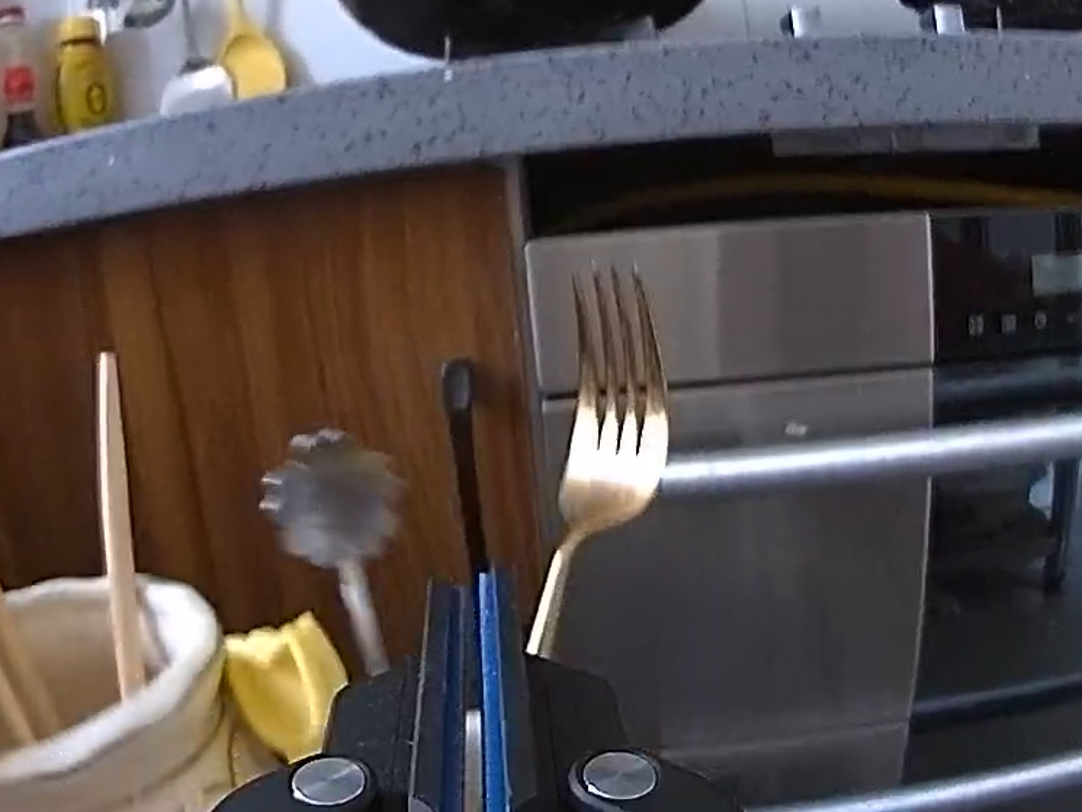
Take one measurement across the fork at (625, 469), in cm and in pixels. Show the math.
Physical size ≈ 2.2 cm
Endpoints: (565, 461), (660, 474)
Apparent size = √((660 - 565)² + (474 - 461)²) = 96 px
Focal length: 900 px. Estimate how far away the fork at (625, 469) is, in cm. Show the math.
Distance from the camera = focal length × physical size / apparent size = 900 × 2.2 / 96 = 20.6 cm
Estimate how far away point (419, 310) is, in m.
0.431
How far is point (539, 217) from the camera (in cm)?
42.8
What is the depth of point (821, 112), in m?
0.362
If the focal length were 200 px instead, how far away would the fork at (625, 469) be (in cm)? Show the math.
Distance from the camera = focal length × physical size / apparent size = 200 × 2.2 / 96 = 4.6 cm
